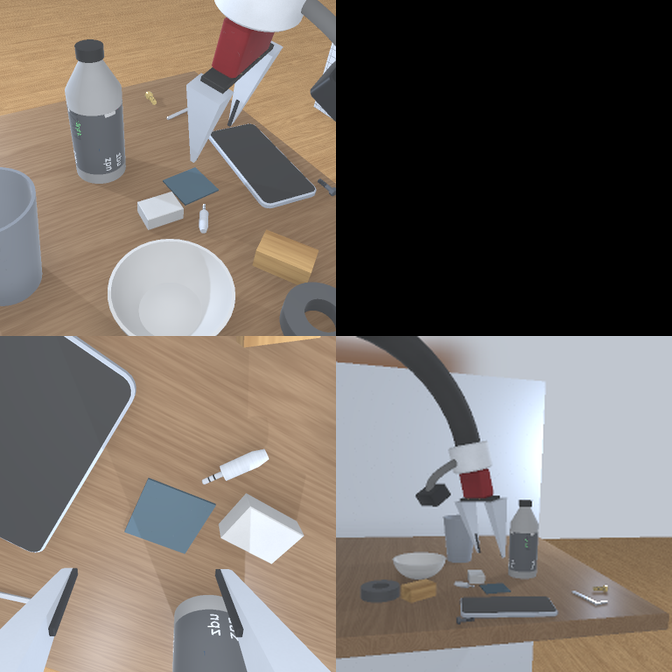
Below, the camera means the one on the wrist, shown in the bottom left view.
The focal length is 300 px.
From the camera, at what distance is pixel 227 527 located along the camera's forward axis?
0.207 metres

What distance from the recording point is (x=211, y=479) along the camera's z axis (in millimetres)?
194

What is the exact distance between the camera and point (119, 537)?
0.233 m

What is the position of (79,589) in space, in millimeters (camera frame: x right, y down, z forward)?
(-80, 77, 270)

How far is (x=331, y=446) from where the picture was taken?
0.610 ft

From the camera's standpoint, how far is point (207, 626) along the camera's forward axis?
239mm

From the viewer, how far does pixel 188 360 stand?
0.531 ft

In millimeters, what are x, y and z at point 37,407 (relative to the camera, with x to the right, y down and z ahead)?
(-76, -56, 170)

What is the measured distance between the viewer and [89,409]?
170 millimetres

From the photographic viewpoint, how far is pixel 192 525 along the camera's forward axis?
0.723ft

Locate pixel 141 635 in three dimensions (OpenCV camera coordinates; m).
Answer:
(-0.027, 0.134, 0.304)

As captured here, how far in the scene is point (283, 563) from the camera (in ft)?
0.787
